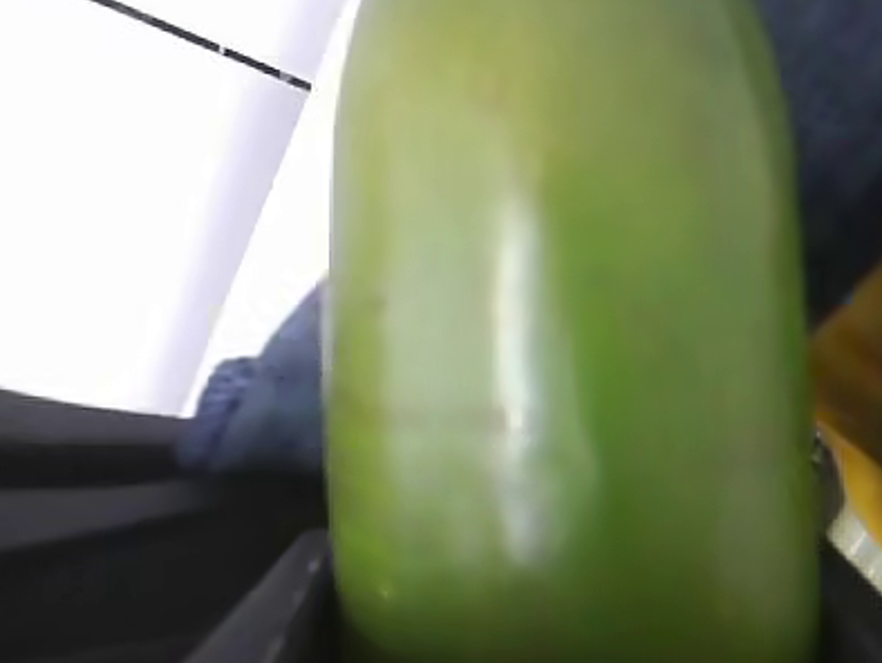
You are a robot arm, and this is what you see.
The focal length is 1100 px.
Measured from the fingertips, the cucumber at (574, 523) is 0.04 m away.
